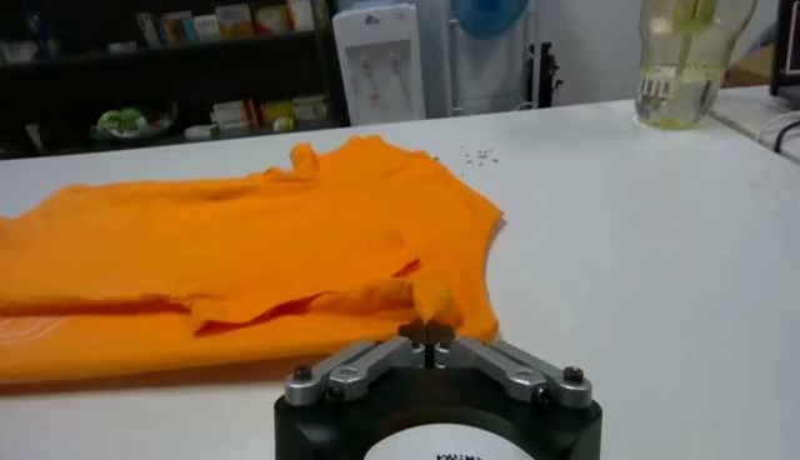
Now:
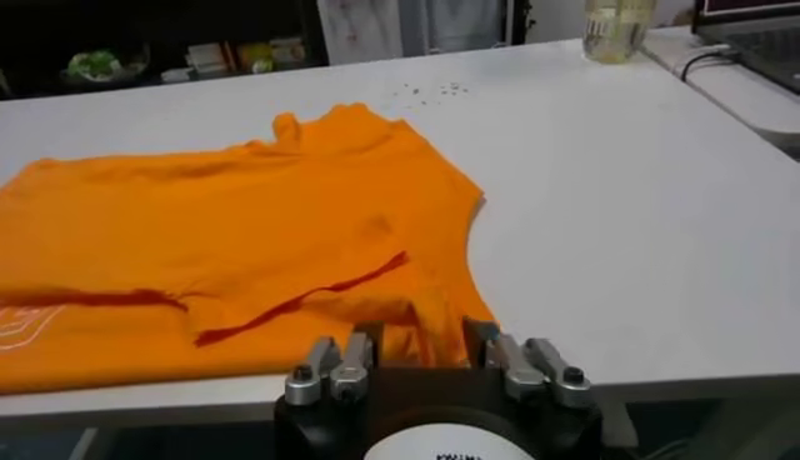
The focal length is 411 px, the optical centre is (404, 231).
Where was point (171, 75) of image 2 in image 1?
[195, 132]
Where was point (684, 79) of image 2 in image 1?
[777, 149]
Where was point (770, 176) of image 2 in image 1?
out of view
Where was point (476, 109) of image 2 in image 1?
[510, 184]
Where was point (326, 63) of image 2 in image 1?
[348, 123]
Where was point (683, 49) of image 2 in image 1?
[766, 114]
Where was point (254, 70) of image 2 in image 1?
[275, 127]
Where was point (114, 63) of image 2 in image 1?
[140, 120]
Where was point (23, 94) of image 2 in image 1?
[52, 151]
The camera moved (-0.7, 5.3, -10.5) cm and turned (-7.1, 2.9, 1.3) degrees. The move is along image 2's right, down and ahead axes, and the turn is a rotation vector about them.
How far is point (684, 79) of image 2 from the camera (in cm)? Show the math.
Match in image 1: (777, 149)
Lens distortion: small
With the camera's turn undone = (777, 149) rotated by (7.1, -2.9, -1.3) degrees = (750, 91)
Disparity in x = 750 - 684 = 66 px
Pixels from centre = 750 - 404 = 346 px
Depth = (focal length · move right - pixels from centre · move ahead) / disparity = (411 · (-0.7) - 346 · (-10.5)) / 66 = (-287.7 - (-3633)) / 66 = 3345.3 / 66 = 50.7 cm
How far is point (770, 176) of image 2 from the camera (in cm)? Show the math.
Match in image 1: out of view, so can't triangulate
Estimated depth ≈ 35.0 cm
